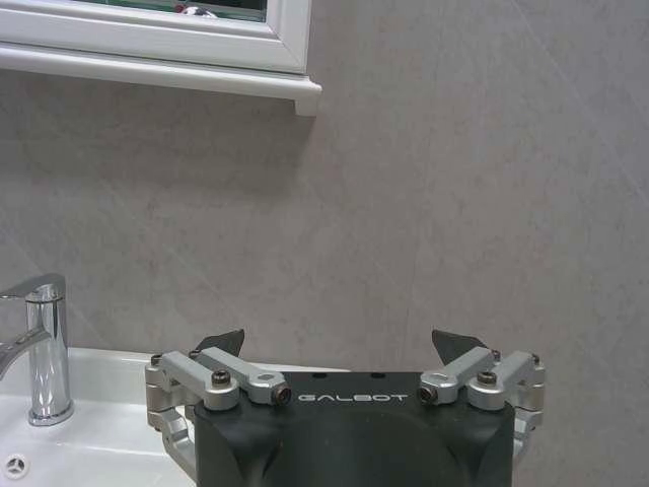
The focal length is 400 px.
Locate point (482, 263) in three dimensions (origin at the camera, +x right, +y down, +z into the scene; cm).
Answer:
(24.0, 2.5, 57.8)

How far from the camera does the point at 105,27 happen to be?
41.4cm

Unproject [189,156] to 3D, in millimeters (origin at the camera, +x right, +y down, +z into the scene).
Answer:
(-179, -123, 542)

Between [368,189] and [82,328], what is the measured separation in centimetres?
46.0

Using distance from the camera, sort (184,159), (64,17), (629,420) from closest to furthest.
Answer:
1. (64,17)
2. (184,159)
3. (629,420)

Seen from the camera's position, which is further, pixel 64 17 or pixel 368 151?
pixel 368 151

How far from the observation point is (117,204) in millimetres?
547

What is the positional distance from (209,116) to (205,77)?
11.3cm

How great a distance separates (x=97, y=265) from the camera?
1.829 ft

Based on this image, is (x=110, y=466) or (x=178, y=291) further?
(x=178, y=291)

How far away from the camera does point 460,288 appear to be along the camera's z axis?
0.58 metres

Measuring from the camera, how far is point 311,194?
0.56 m

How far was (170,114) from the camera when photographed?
53.4 cm

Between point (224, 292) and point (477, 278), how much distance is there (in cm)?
37.1

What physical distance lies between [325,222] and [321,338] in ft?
0.56

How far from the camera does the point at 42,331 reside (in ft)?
1.56

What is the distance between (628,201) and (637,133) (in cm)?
9.7

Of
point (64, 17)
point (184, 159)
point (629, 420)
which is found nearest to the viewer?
point (64, 17)

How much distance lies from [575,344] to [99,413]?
70.0 cm

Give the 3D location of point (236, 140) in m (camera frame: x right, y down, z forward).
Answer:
(-0.114, -0.145, 0.542)

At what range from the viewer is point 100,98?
1.732ft

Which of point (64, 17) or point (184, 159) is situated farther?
point (184, 159)

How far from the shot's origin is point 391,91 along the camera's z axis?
1.775 ft
